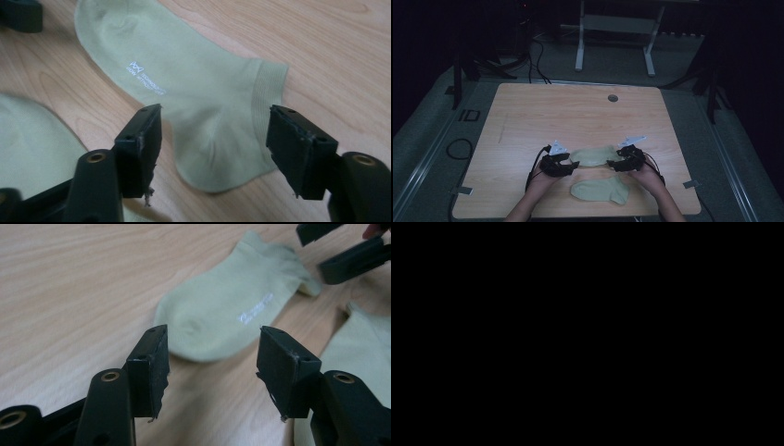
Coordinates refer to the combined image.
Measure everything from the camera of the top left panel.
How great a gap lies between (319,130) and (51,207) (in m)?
0.092

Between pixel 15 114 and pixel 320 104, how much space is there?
22.2 centimetres

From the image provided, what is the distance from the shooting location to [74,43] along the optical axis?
17.5cm

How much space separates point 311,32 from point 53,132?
20.6cm

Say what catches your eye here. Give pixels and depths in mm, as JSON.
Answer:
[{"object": "pale green sock", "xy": [184, 92], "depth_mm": 148}, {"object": "wooden table", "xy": [332, 56], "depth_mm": 150}]

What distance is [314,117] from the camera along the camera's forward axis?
0.439ft

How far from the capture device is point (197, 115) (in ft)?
0.463

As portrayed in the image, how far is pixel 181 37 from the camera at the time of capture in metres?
0.167

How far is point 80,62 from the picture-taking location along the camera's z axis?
167mm

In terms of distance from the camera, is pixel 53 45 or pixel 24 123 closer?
pixel 24 123

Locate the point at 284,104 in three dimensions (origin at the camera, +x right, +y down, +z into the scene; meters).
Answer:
(0.062, -0.004, 0.139)

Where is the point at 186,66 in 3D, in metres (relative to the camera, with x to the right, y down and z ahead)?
(-0.007, -0.034, 0.157)

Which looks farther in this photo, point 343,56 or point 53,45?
point 53,45

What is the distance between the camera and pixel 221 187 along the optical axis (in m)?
0.122

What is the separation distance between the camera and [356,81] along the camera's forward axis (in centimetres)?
14.1

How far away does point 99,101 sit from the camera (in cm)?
15.1

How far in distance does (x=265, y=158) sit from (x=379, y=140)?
7.3 centimetres
